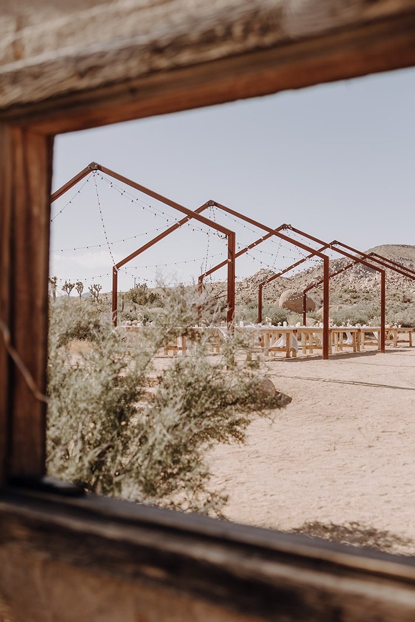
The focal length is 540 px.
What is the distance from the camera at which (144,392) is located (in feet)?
13.5

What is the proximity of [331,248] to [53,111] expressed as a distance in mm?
11736

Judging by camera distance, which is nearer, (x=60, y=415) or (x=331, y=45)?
(x=331, y=45)

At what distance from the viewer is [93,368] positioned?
13.2 feet

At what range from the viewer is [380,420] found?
23.8 feet

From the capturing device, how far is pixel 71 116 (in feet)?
5.14

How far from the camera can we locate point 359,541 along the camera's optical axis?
12.5 ft

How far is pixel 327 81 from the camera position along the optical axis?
135 cm

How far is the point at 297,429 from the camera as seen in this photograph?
272 inches

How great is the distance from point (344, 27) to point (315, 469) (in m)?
4.90

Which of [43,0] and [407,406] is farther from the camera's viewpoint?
[407,406]

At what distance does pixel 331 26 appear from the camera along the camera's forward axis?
44.7 inches

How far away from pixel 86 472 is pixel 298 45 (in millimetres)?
2914

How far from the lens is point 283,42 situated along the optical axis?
47.0 inches

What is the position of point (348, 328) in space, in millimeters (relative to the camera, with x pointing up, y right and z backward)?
(-513, 4101, -15545)

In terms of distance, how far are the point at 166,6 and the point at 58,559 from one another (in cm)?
147

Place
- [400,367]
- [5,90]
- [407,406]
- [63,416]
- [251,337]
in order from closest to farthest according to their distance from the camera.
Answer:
[5,90] < [63,416] < [251,337] < [407,406] < [400,367]

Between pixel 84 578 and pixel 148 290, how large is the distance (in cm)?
2161

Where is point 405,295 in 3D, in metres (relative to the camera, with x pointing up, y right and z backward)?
(1.27, 15.85, -42.65)

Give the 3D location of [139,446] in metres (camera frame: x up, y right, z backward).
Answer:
(-0.94, -0.47, -3.76)

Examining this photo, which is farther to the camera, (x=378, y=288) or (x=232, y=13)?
(x=378, y=288)

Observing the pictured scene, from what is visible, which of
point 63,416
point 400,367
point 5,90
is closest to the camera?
point 5,90

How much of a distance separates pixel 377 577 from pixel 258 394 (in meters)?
3.19
